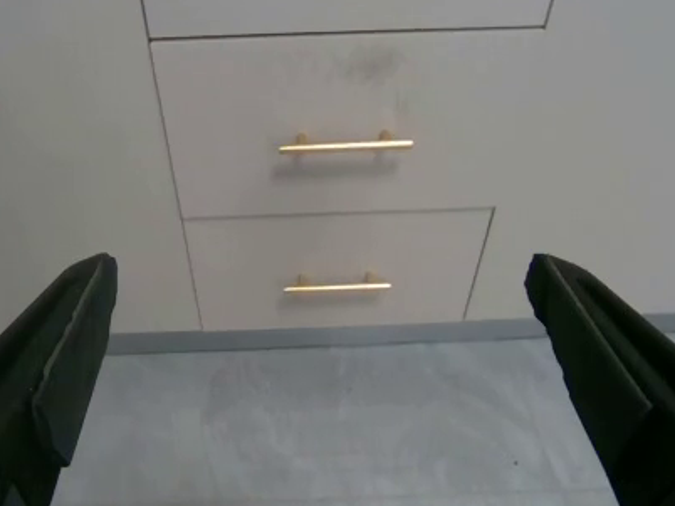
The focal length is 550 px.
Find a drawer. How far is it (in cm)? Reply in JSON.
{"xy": [415, 249], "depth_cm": 73.2}
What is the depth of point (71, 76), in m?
0.568
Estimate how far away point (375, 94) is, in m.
0.588
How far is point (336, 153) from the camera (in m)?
0.633
